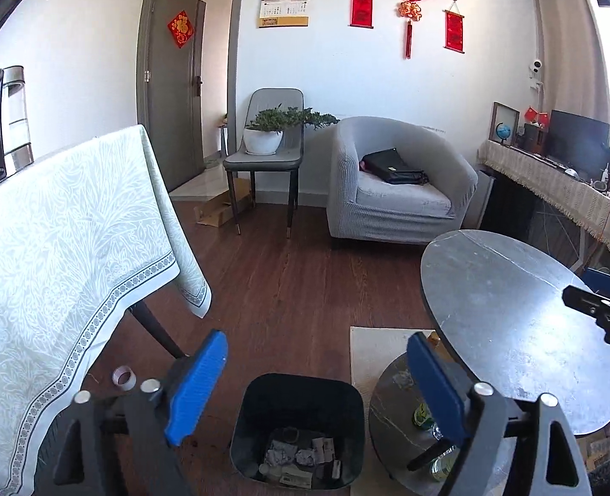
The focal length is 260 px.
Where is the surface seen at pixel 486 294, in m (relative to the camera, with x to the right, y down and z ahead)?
(0.267, 0.065, 0.315)

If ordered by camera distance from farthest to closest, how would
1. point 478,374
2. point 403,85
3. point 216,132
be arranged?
point 216,132 → point 403,85 → point 478,374

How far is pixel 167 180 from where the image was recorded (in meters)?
2.136

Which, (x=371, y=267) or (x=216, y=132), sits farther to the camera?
(x=216, y=132)

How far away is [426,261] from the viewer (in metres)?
0.383

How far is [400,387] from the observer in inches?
22.56

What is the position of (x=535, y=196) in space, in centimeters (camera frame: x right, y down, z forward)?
(158.2, -38.6, 126.5)

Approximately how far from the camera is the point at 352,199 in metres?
1.147

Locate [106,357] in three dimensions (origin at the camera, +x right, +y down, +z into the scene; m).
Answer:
(-0.755, 0.394, 0.713)

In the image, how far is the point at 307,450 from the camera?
0.516m

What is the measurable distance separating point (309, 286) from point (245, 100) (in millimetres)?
1284

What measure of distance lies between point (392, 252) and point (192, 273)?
1131mm

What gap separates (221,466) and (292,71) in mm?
1927

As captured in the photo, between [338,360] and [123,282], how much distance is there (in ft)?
2.243

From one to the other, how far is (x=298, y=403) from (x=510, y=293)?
19.05 inches

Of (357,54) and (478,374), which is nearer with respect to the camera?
(478,374)

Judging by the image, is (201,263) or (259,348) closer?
(259,348)

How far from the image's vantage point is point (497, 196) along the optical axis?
4.423 ft

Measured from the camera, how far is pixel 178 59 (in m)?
1.736

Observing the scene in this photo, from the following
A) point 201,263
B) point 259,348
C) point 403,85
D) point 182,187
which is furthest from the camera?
point 182,187

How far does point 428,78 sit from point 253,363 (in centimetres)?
183.0

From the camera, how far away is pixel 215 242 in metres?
1.416

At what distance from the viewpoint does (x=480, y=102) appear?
1290mm
